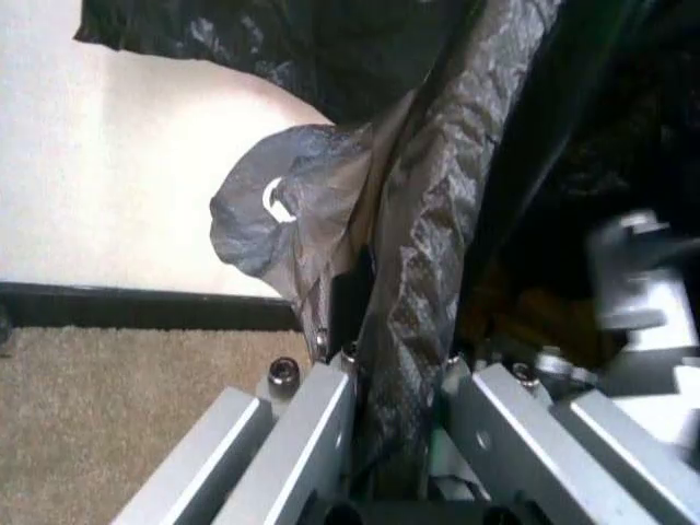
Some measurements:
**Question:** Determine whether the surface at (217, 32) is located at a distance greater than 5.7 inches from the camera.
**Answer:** Yes

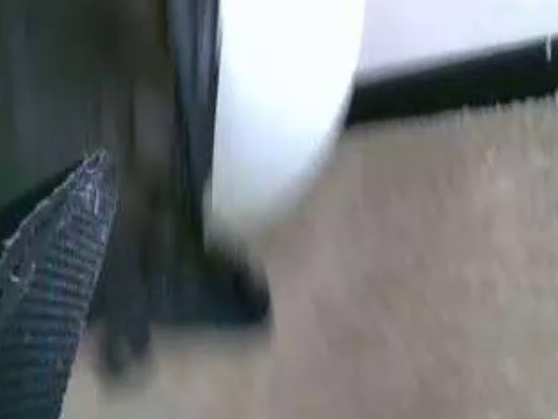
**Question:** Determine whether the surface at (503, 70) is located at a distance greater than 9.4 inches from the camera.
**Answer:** Yes

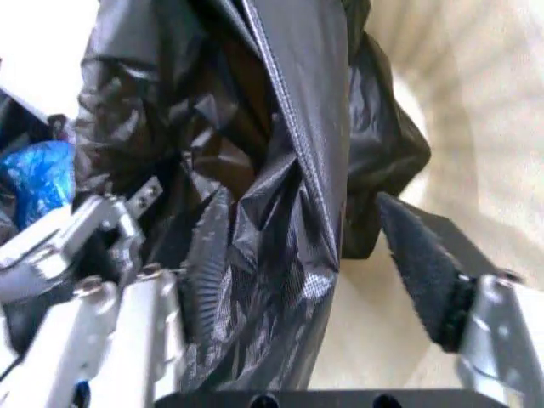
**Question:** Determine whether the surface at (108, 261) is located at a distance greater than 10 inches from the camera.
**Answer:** No

